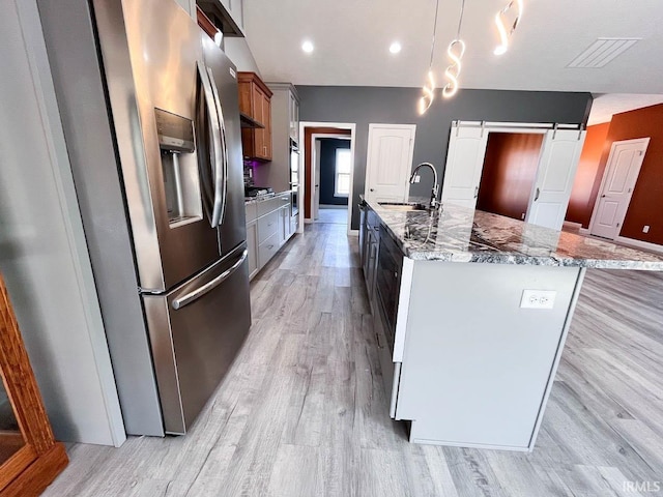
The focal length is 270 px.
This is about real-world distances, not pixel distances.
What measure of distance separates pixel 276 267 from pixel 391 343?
97.5 inches

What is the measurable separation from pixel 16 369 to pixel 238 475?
0.88 meters

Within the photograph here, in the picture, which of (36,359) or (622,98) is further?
(622,98)

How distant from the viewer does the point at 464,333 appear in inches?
42.1

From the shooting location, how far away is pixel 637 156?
531 centimetres

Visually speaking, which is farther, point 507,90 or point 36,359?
point 507,90

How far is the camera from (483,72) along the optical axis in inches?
176

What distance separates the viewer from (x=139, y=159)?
0.87 metres

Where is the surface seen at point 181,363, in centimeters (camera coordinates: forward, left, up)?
(112, 63, -49)

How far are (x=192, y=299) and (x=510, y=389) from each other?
140 cm

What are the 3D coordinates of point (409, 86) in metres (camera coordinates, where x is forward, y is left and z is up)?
(4.89, -1.44, 2.98)

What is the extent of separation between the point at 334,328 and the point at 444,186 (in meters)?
4.28

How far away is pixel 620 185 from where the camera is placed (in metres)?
5.61

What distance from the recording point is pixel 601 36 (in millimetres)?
3619

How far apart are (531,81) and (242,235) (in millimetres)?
5717

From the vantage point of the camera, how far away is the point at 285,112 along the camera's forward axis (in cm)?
447

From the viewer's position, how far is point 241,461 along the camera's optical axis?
1122 millimetres

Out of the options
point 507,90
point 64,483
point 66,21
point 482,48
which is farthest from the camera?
point 507,90

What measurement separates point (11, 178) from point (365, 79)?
5.10 meters

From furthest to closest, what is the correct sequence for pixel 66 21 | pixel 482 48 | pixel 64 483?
pixel 482 48 → pixel 64 483 → pixel 66 21

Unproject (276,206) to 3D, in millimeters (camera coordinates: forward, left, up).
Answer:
(3607, 751, 568)

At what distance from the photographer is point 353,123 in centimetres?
514
